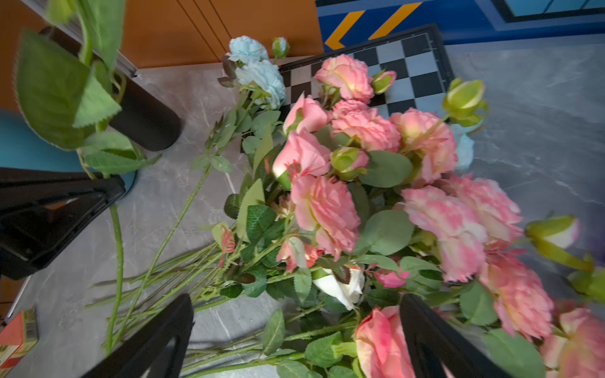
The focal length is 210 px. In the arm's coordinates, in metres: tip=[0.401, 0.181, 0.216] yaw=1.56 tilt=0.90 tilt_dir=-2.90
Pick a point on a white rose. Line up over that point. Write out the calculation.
White rose: pixel (344, 287)
Going straight down, the gripper lands at: (337, 291)
Offset right in the picture ≈ 0.006 m
Offset up in the picture ≈ 0.003 m
Picture right, in the arm's axes = (cos(yaw), sin(yaw)) = (cos(1.56), sin(1.56)) = (0.011, 1.000)
Picture up, in the arm's axes = (-sin(yaw), cos(yaw)) = (-1.000, 0.011)
Move = offset right × picture right + offset up × picture up = 0.006 × (0.011, 1.000) + 0.003 × (-1.000, 0.011) = (-0.003, 0.006) m
Target = tip + move = (0.401, 0.181) + (-0.003, 0.006) = (0.398, 0.187) m
Distance to move = √((-0.003)² + 0.006²) = 0.007 m
Lined up before moving (within 0.02 m)? 0.007 < 0.02, so yes
